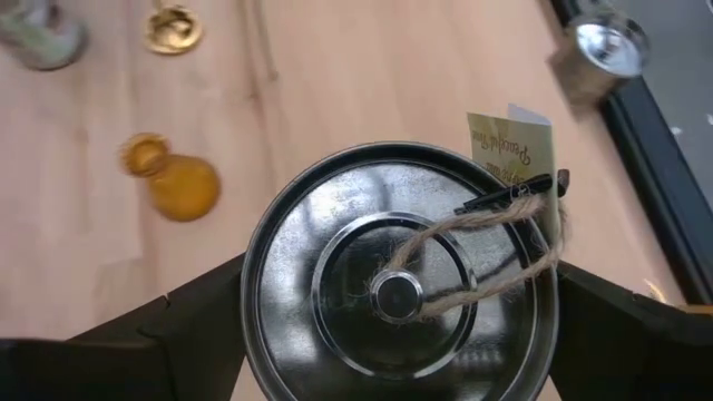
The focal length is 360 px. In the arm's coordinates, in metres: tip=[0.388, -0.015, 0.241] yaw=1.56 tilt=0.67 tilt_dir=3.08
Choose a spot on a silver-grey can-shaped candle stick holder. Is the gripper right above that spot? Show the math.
Silver-grey can-shaped candle stick holder: at (402, 277)
Going straight down, the gripper lands at: (388, 263)
Offset right in the image ≈ 0.000 m
Offset up in the image ≈ -0.006 m
Image right, in the arm's axes = (cos(yaw), sin(yaw)) = (cos(1.56), sin(1.56)) = (0.011, 1.000)
Image up, in the arm's axes = (-sin(yaw), cos(yaw)) = (-1.000, 0.011)
Move = offset right * image right + offset up * image up = 0.000 * (0.011, 1.000) + (-0.006) * (-1.000, 0.011) = (0.006, 0.000) m
Target = tip + move = (0.388, -0.015) + (0.006, 0.000) = (0.394, -0.015) m
Length of the move = sqrt(0.006^2 + 0.000^2) = 0.006 m
Lined up (within 0.02 m)? 0.006 < 0.02, so yes
